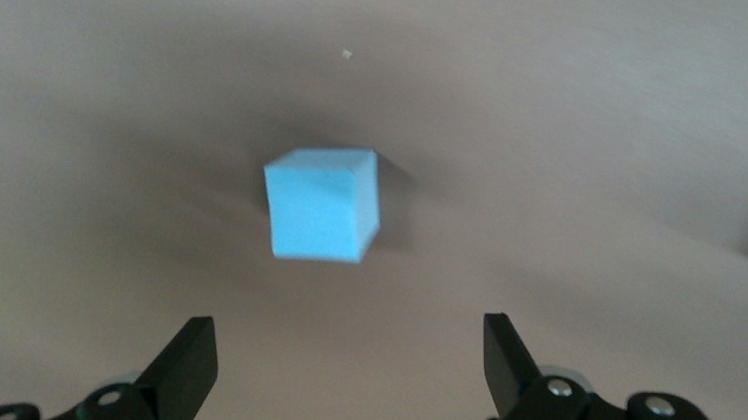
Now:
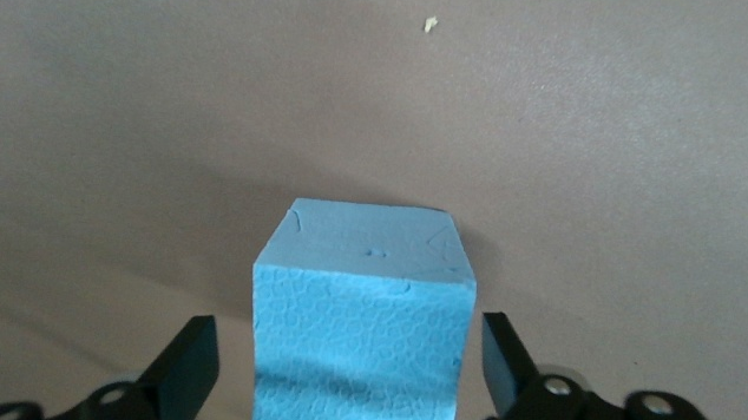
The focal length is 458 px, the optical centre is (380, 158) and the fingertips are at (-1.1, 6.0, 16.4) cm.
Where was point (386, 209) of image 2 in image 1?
[340, 150]
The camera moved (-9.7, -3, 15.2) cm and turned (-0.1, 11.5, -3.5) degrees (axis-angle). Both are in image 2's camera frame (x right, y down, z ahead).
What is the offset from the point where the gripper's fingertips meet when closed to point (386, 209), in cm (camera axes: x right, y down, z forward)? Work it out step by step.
In image 1: (340, 150)
Lens distortion: small
With the camera's turn undone = (340, 150) rotated by (0.1, -11.5, 3.5) degrees = (245, 143)
Shift in x = 245 - 386 = -141 px
Pixels from centre = 245 - 380 = -135 px
Depth = (focal length * move right - pixels from centre * move ahead) / shift = (458 * (-9.7) - (-135) * 15.2) / (-141) = (-4442.6 - (-2052)) / (-141) = -2390.6 / (-141) = 17.0 cm
Right of the camera = (x - centre x) * depth / focal length = (386 - 380) * 17.0 / 458 = 0.2 cm
Down from the camera = (y - centre y) * depth / focal length = (209 - 158) * 17.0 / 458 = 1.9 cm
From the fingertips = (right, down, depth) - fingertips = (0.2, 1.9, 17.0) - (-1.1, 6.0, 16.4) = (1.3, -4.1, 0.6) cm
If I closed now, would that point be between the fingertips? no
